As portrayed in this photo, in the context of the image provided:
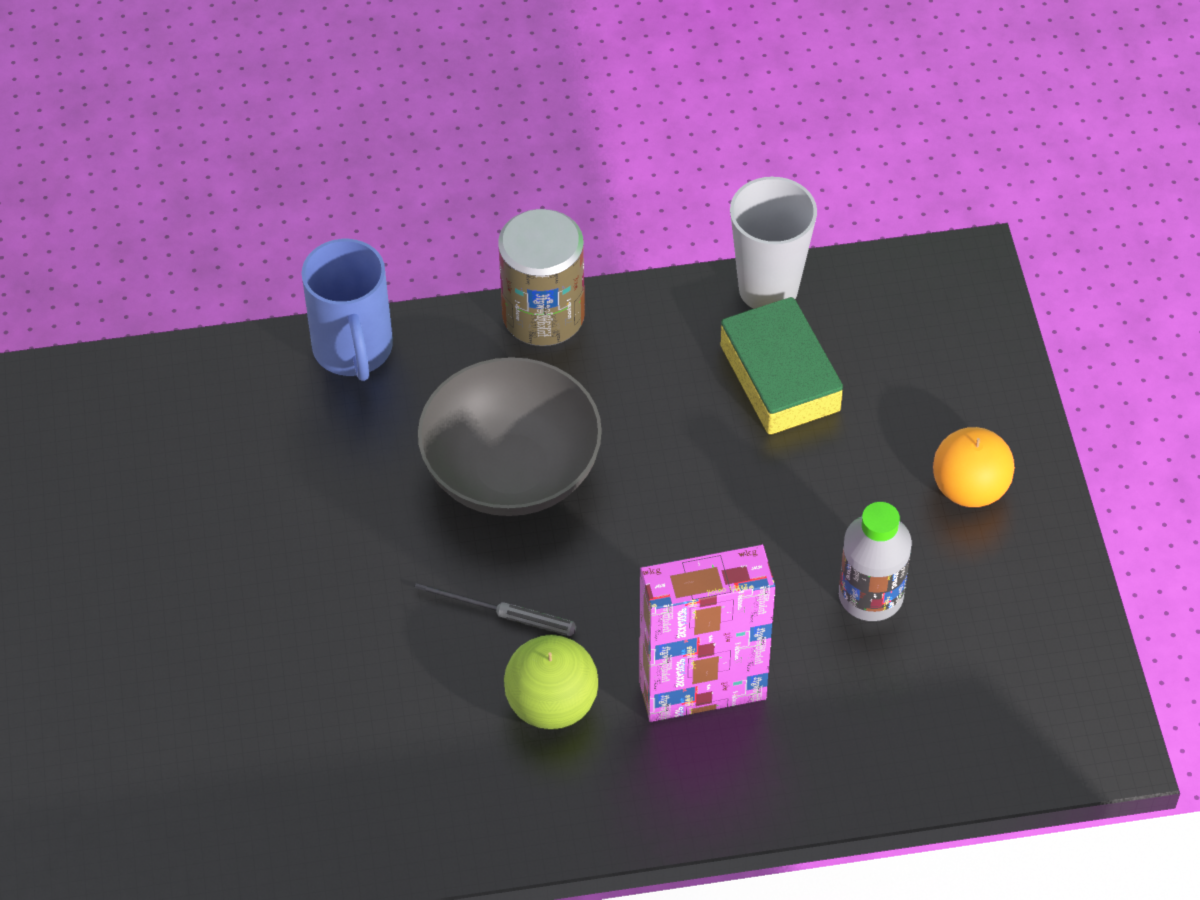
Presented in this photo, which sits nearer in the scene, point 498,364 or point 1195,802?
point 498,364

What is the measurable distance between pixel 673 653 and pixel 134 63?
165.9cm

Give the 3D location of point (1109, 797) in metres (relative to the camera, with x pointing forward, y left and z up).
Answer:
(2.410, -0.410, -0.280)

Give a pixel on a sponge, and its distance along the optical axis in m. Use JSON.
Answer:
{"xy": [781, 365], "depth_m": 2.611}

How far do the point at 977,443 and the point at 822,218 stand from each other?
3.669ft

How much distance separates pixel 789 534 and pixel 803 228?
0.938 feet

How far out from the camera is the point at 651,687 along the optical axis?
240.6 centimetres

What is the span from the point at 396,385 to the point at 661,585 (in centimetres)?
43.2

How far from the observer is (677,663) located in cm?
238.3

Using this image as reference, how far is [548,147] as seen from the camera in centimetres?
367.3

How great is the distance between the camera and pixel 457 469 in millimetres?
2585

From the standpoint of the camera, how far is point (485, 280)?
3557 millimetres

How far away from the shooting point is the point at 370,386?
264.7cm

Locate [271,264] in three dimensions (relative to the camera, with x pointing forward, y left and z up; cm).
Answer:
(357.3, 39.2, 22.1)

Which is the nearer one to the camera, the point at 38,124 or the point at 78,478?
the point at 78,478

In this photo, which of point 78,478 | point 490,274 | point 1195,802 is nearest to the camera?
point 78,478

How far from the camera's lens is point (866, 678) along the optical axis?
2.475 metres

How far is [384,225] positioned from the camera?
360.6 cm

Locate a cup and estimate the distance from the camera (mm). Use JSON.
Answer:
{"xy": [771, 238], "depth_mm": 2689}
